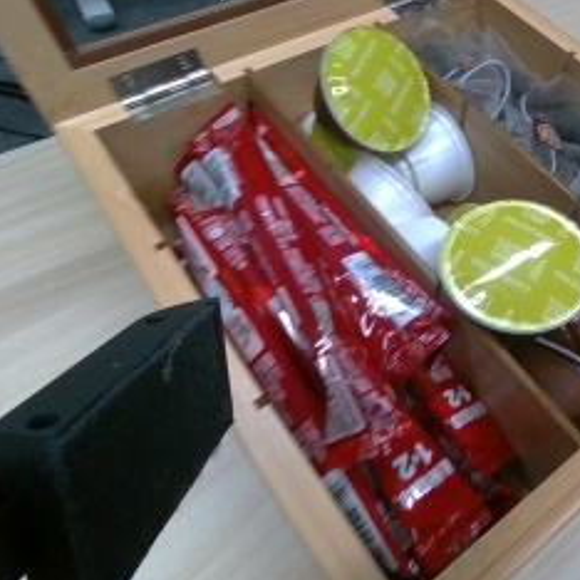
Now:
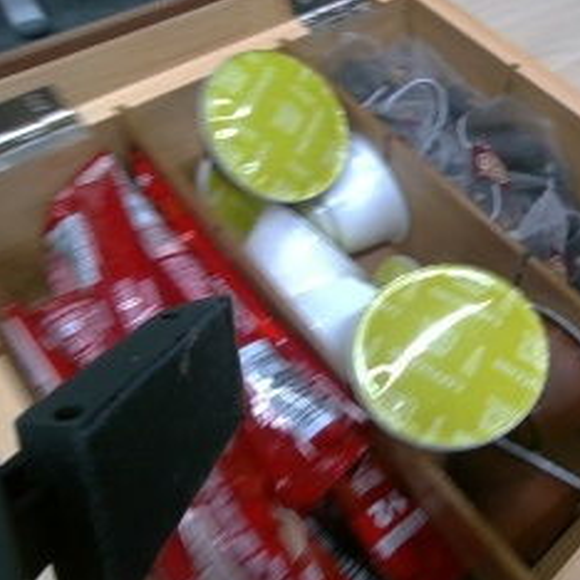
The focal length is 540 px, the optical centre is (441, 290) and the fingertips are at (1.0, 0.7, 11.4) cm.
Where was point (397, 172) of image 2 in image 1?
[468, 136]
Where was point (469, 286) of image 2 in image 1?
[536, 216]
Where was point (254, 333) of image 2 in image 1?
[357, 246]
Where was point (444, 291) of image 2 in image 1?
[515, 218]
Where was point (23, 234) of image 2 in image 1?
[164, 169]
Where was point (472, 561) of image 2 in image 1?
[521, 447]
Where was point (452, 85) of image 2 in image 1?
[515, 69]
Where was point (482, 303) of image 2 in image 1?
[545, 229]
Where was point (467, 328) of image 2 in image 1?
[532, 246]
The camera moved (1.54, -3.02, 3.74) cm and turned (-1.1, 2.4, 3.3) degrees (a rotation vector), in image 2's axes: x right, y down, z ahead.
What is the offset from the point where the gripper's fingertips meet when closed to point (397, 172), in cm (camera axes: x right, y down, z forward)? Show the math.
Same point in image 1: (468, 136)
Lens distortion: small
Without the rotation = (468, 136) rotated by (1.1, -2.4, -3.3) degrees = (436, 124)
Parallax in y = 124 − 172 = -48 px
Pixels from centre = 124 − 290 = -166 px
Depth = (focal length × move down − pixels from centre × move ahead) ÷ parallax = (540 × (-3.02) − (-166) × 3.74) ÷ (-48) = (-1630.8 − (-620.84)) ÷ (-48) = -1009.96 ÷ (-48) = 21.0 cm
Right of the camera = (x − centre x) × depth ÷ focal length = (397 − 441) × 21.0 ÷ 540 = -1.7 cm
Down from the camera = (y − centre y) × depth ÷ focal length = (172 − 290) × 21.0 ÷ 540 = -4.6 cm
Offset = (right, down, depth) − fingertips = (-1.7, -4.6, 21.0) − (1.0, 0.7, 11.4) = (-2.7, -5.3, 9.6) cm
Between the fingers? no
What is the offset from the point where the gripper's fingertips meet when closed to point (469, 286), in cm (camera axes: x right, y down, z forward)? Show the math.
Same point in image 1: (536, 216)
Lens distortion: small
Without the rotation = (536, 216) rotated by (1.1, -2.4, -3.3) degrees = (508, 201)
Parallax in y = 201 − 286 = -85 px
Pixels from centre = 201 − 290 = -89 px
Depth = (focal length × move down − pixels from centre × move ahead) ÷ parallax = (540 × (-3.02) − (-89) × 3.74) ÷ (-85) = (-1630.8 − (-332.86)) ÷ (-85) = -1297.94 ÷ (-85) = 15.3 cm
Right of the camera = (x − centre x) × depth ÷ focal length = (469 − 441) × 15.3 ÷ 540 = 0.8 cm
Down from the camera = (y − centre y) × depth ÷ focal length = (286 − 290) × 15.3 ÷ 540 = -0.1 cm
Offset = (right, down, depth) − fingertips = (0.8, -0.1, 15.3) − (1.0, 0.7, 11.4) = (-0.2, -0.8, 3.9) cm
Between the fingers? no
